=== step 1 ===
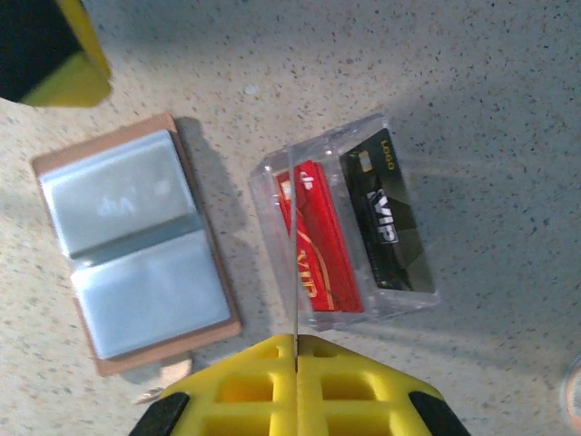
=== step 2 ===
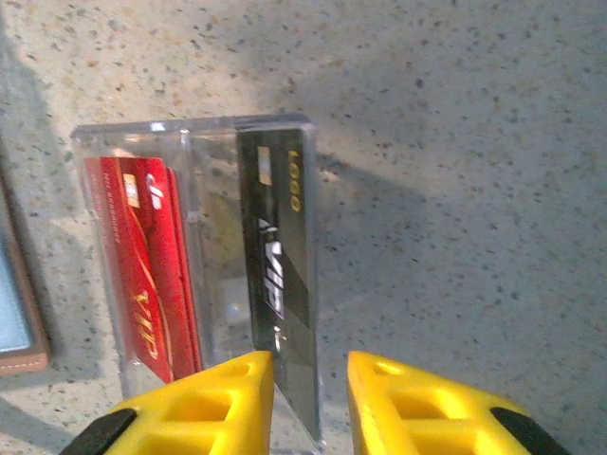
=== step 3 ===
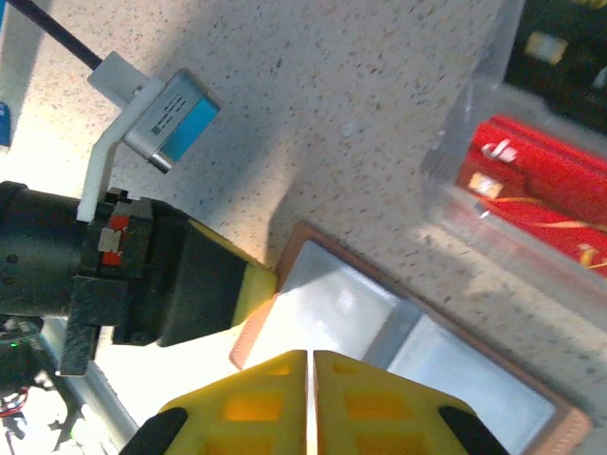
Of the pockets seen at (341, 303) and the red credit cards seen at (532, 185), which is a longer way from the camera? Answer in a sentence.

That's the pockets.

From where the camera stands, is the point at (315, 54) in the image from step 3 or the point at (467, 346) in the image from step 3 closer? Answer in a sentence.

The point at (467, 346) in the image from step 3 is closer.

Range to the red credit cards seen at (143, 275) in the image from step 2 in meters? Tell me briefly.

About 0.132 m.

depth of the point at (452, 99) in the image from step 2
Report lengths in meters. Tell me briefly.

0.152 m or so.

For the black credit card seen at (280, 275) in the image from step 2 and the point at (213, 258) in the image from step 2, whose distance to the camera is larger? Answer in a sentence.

That would be the point at (213, 258) in the image from step 2.

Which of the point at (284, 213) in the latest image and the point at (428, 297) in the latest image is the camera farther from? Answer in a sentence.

I'd go with the point at (284, 213) in the latest image.

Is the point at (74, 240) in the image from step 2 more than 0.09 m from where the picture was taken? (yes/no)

yes

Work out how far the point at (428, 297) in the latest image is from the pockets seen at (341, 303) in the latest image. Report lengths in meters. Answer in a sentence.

My estimate is 0.043 m.

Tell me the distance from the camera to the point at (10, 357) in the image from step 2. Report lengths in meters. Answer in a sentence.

Its depth is about 0.158 m.

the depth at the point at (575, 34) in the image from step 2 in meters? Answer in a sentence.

It's about 0.149 m away.

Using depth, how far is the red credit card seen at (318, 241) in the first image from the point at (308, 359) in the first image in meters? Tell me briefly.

Close to 0.130 m.

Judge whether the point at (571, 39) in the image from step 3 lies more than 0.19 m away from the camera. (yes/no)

no

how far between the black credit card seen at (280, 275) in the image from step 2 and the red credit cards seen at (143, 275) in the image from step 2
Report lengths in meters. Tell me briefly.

Somewhere around 0.054 m.

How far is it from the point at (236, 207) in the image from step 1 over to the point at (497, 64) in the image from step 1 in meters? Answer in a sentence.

It comes to 0.202 m.

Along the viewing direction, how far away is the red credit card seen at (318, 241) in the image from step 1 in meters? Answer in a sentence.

I'd say 0.204 m.

